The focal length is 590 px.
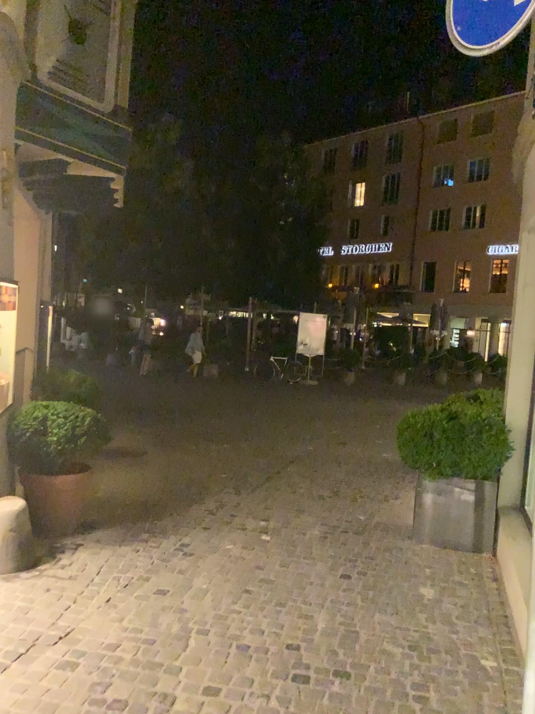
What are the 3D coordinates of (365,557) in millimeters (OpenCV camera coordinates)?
(723, 1528, 4363)

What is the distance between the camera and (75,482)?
4539mm

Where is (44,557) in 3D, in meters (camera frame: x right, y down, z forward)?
(-1.52, 1.43, 4.08)

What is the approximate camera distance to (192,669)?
2.81 m

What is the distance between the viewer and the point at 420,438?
4.92 meters

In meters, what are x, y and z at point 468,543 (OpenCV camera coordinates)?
(1.60, 1.54, 4.71)

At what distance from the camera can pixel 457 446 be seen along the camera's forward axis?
466 cm

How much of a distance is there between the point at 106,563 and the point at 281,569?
3.91 feet

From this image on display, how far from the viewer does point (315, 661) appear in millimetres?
2934

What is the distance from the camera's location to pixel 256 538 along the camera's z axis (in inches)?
182

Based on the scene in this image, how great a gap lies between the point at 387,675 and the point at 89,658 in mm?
1433

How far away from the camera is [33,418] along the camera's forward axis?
4.41 m

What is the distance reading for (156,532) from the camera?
15.3 ft

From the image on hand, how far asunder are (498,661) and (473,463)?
68.0 inches

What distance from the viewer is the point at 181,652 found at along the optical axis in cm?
295
